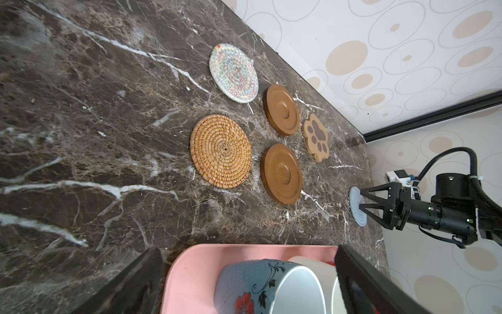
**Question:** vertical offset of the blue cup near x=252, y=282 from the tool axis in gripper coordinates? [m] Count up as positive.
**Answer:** -0.082

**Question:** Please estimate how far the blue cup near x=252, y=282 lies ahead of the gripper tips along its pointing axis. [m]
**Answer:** 0.035

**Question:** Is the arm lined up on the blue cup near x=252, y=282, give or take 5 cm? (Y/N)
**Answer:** N

